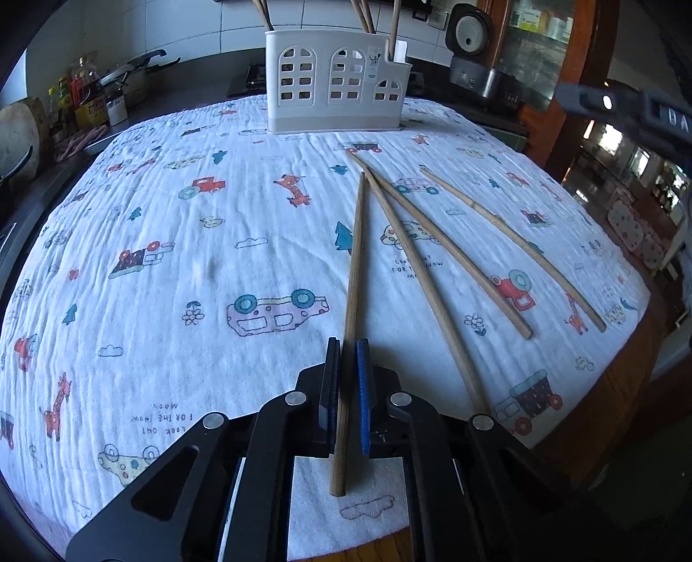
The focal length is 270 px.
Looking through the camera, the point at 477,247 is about 190 millimetres away.
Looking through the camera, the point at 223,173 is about 224 millimetres away.
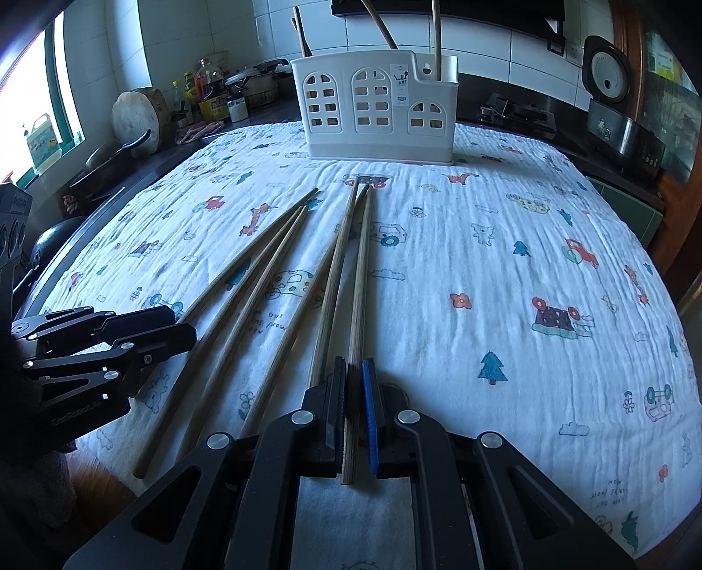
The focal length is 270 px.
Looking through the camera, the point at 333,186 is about 255 millimetres away.
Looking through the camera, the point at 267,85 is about 787 millimetres away.
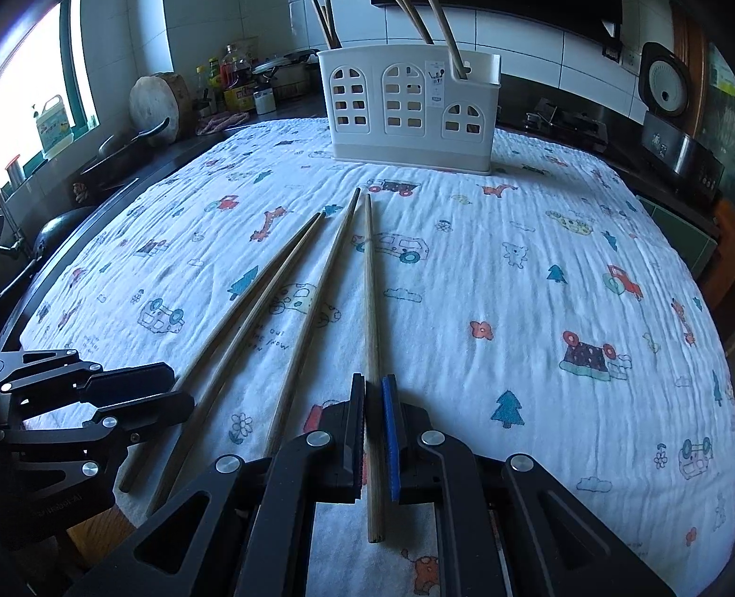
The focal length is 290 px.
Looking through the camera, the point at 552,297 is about 157 millimetres away.
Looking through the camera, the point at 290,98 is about 866 millimetres away.
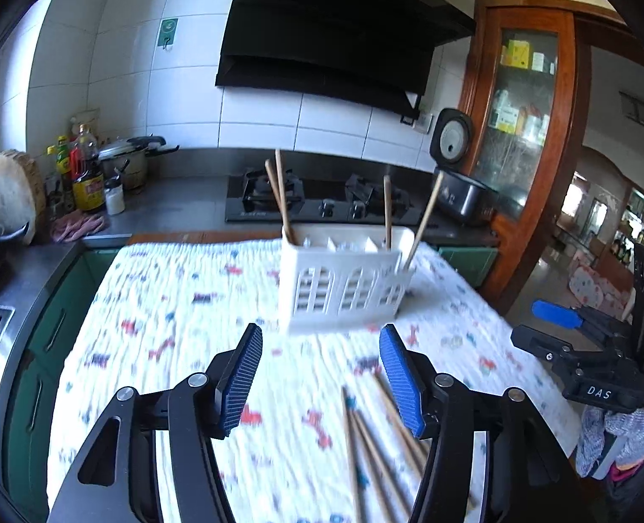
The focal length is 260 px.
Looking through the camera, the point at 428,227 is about 893 millimetres away.
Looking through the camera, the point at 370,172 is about 1193 millimetres away.
